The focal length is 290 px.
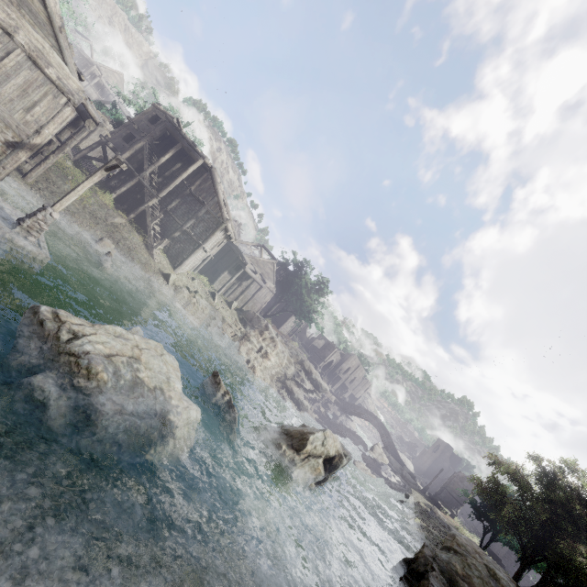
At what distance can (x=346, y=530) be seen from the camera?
1630cm

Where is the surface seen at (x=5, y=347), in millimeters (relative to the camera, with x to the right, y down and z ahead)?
(-8085, 1504, 8227)

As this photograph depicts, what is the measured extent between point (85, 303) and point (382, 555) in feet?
67.0

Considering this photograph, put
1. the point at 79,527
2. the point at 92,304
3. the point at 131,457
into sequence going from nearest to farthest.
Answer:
the point at 79,527, the point at 131,457, the point at 92,304

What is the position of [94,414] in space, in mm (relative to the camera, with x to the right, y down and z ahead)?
(-5394, 3276, 7973)

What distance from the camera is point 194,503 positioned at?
920 centimetres

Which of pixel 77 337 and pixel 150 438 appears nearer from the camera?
pixel 77 337

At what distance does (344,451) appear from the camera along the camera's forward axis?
1833cm

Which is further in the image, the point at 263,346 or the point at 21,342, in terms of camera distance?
the point at 263,346

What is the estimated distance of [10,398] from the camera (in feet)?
22.7

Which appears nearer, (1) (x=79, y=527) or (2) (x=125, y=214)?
(1) (x=79, y=527)

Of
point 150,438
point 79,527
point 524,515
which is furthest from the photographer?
point 524,515

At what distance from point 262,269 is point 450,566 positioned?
32780 millimetres

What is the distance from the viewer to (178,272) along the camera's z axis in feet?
90.5

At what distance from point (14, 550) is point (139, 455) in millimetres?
4125

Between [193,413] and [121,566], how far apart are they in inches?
213

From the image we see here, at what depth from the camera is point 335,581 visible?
1123cm

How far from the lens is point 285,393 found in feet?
115

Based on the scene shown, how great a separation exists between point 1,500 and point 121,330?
588 centimetres

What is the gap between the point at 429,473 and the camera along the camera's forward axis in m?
76.2

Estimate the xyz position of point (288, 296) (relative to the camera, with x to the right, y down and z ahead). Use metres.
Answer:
(-0.83, 0.53, 48.22)

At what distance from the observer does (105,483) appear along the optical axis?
7270mm

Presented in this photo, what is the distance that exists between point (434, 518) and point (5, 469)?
41.9 metres
